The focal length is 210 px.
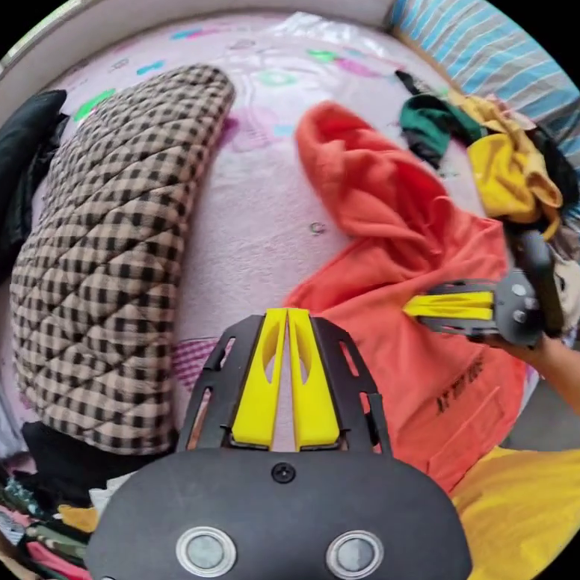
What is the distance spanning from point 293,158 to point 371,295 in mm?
240

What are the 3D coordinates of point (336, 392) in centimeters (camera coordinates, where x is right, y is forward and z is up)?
(1.8, 7.2, -3.8)

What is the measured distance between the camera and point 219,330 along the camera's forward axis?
23.6cm

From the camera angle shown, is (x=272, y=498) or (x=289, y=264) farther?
(x=289, y=264)

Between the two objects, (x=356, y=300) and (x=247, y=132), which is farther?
(x=247, y=132)

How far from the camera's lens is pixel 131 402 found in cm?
14.2

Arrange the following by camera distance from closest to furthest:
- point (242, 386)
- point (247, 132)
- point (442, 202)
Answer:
point (242, 386) < point (442, 202) < point (247, 132)

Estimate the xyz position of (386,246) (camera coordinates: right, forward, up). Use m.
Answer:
(0.132, 0.271, 0.062)

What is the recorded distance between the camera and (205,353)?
0.758 feet

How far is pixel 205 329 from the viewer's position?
23.5 cm

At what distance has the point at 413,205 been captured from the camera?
28.9 centimetres

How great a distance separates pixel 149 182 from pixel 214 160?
0.476 ft

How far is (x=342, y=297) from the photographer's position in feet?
0.817

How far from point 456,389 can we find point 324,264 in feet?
1.109

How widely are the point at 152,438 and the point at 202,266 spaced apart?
203 millimetres

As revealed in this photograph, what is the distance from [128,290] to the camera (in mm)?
152

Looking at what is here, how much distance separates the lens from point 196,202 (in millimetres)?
257

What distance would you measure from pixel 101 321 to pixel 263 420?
7.38 inches

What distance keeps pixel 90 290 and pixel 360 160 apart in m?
0.327

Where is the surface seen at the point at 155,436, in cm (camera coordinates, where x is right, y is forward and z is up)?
(-13.5, 14.8, -14.4)

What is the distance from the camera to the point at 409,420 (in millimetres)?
258

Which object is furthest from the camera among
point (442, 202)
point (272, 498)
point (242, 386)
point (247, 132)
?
point (247, 132)

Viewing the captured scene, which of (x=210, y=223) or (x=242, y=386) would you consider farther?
(x=210, y=223)
